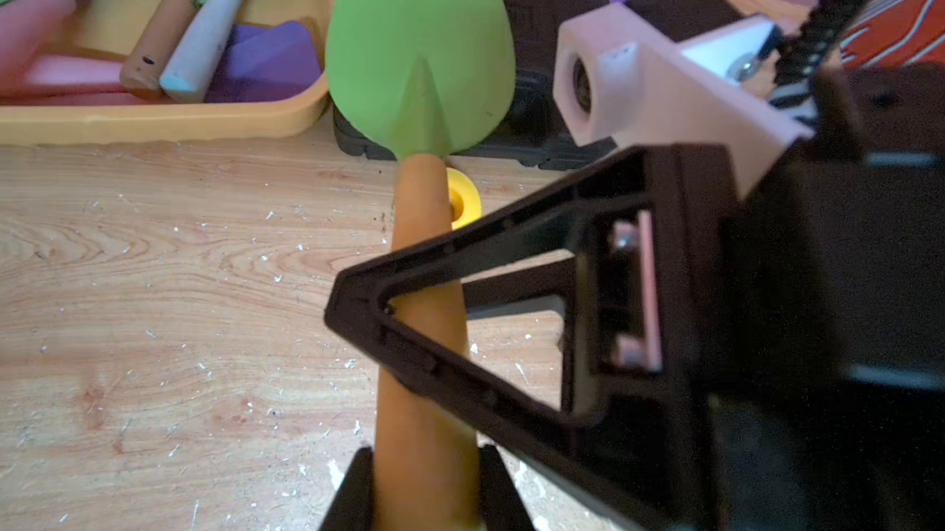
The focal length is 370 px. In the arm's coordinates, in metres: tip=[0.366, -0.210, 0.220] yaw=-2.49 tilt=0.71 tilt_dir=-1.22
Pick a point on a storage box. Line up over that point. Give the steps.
Storage box: pixel (103, 30)
Where the gripper would land: (424, 465)
Offset right in the image ~ -0.196 m
Offset up in the image ~ 0.239 m
Image right, in the arm's axes = (cos(yaw), sin(yaw)) = (cos(-2.49), sin(-2.49)) = (-0.795, -0.606)
Image up, in the arm's axes = (-sin(yaw), cos(yaw)) = (0.606, -0.795)
Move = offset right * image right + offset up * image up = -0.196 * (-0.795, -0.606) + 0.239 * (0.606, -0.795) = (0.301, -0.071) m
Target = tip + move = (0.366, -0.210) + (0.301, -0.071) = (0.667, -0.281) m
Length of the move = sqrt(0.301**2 + (-0.071)**2) = 0.309 m
Lined up to begin with (within 0.02 m)? 0.309 >= 0.02, so no
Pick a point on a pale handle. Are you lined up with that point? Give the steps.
Pale handle: pixel (195, 60)
Where the gripper would land: (424, 465)
Offset right in the image ~ -0.121 m
Offset up in the image ~ 0.201 m
Image right, in the arm's axes = (cos(yaw), sin(yaw)) = (cos(-2.49), sin(-2.49)) = (-0.795, -0.606)
Image up, in the arm's axes = (-sin(yaw), cos(yaw)) = (0.606, -0.795)
Move = offset right * image right + offset up * image up = -0.121 * (-0.795, -0.606) + 0.201 * (0.606, -0.795) = (0.218, -0.086) m
Target = tip + move = (0.366, -0.210) + (0.218, -0.086) = (0.584, -0.296) m
Length of the move = sqrt(0.218**2 + (-0.086)**2) = 0.234 m
Lined up (within 0.02 m)? 0.234 >= 0.02, so no
